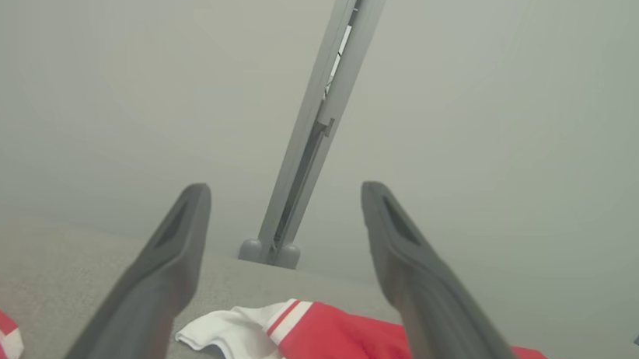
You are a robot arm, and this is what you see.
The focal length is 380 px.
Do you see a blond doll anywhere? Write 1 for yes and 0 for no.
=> 0
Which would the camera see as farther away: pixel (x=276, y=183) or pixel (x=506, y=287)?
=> pixel (x=506, y=287)
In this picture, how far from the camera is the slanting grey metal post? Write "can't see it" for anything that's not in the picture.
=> 621 millimetres
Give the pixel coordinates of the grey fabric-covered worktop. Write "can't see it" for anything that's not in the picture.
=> (x=45, y=291)
